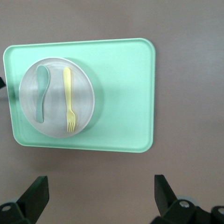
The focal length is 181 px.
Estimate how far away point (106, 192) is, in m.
0.491
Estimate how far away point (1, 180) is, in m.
0.551
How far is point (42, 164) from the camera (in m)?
0.511
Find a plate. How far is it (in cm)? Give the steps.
Position in the image: (82, 100)
Edges: (56, 57), (56, 137)
Span in pixels = 137 - 57 = 80 px
True span ~ 19.9 cm
Depth = focal length * true span / span in pixels = 181 * 19.9 / 80 = 45.0 cm
